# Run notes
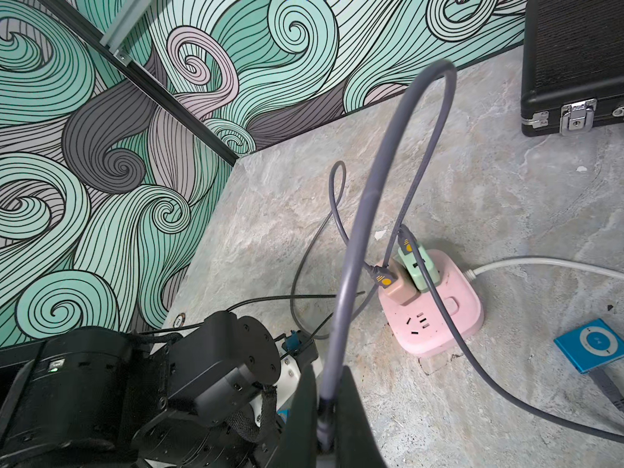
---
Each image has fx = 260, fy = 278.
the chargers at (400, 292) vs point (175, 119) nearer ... chargers at (400, 292)
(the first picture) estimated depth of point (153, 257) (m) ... 0.700
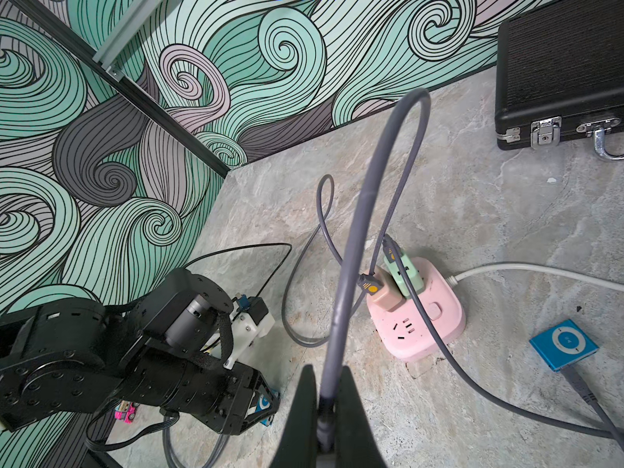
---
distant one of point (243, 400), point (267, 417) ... point (267, 417)
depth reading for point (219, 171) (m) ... 0.897
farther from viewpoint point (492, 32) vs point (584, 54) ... point (492, 32)
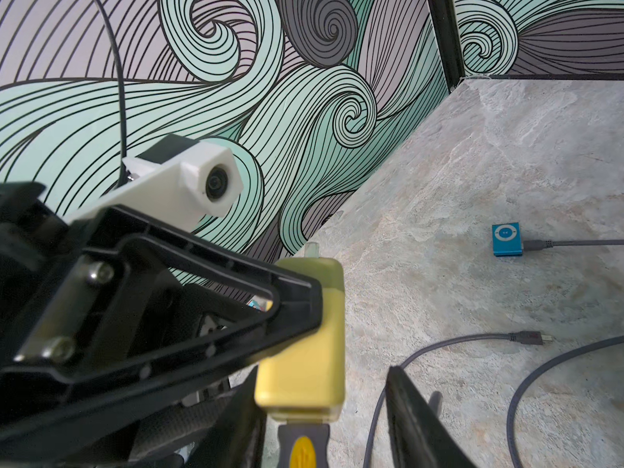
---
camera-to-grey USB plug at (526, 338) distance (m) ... 0.252
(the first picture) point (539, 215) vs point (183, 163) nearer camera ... point (539, 215)
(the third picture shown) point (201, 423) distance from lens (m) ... 0.103
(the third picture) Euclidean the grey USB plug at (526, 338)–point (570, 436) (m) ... 0.074
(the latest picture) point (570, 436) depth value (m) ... 0.204
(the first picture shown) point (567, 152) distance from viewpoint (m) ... 0.304
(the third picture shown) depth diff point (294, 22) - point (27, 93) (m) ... 0.085
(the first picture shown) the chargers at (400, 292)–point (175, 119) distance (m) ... 0.772
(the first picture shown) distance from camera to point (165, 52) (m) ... 0.635
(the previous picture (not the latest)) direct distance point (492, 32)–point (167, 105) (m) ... 0.764
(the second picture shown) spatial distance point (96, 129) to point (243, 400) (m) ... 0.685
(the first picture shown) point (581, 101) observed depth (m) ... 0.272
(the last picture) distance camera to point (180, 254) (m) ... 0.083
